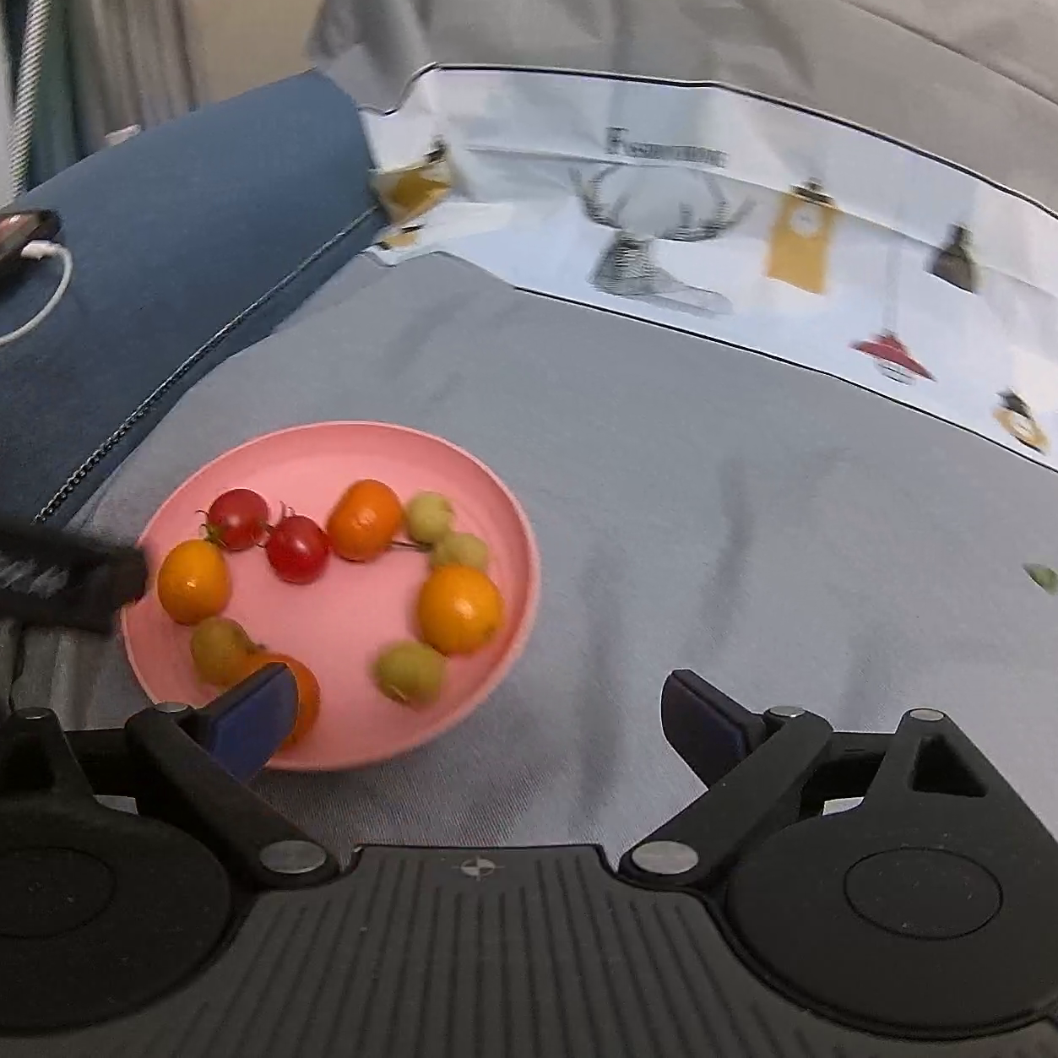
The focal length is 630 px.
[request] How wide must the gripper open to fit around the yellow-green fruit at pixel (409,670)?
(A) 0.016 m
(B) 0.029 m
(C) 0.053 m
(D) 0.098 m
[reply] (B) 0.029 m
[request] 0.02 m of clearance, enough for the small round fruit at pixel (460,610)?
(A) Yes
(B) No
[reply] (B) No
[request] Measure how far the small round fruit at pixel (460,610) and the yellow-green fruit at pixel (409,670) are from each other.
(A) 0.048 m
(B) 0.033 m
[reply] (B) 0.033 m
